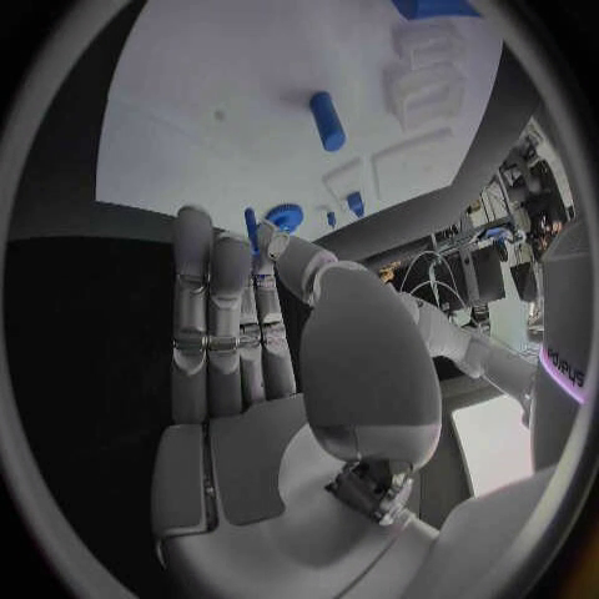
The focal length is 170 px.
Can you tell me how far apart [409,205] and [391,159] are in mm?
186

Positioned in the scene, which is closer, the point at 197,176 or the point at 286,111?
the point at 286,111

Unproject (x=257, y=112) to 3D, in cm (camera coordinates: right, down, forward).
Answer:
(-2.9, -11.5, 9.8)

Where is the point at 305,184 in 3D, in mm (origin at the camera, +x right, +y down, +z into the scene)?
(13, -116, 193)

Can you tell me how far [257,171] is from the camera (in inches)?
6.17

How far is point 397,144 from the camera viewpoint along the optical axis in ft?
0.452

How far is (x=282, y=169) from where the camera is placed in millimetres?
162

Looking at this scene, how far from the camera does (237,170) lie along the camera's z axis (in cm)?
14.8

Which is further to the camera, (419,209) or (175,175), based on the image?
(419,209)

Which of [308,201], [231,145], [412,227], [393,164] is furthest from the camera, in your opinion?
[412,227]

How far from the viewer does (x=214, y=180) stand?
14.8 centimetres

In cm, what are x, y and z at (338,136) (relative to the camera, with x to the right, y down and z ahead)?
(2.7, -8.0, 8.3)

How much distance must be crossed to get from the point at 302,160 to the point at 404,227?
418mm

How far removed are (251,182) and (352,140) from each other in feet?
0.379

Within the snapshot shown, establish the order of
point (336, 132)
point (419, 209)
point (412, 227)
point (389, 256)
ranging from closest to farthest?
point (336, 132)
point (419, 209)
point (412, 227)
point (389, 256)

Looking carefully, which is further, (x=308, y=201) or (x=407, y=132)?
(x=308, y=201)

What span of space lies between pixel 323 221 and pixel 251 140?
0.663 ft

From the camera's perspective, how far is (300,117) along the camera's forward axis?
10.9 cm

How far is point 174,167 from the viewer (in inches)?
4.47

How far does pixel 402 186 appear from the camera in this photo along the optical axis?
0.217 metres

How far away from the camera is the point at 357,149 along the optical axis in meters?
0.148

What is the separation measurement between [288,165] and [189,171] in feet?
0.337
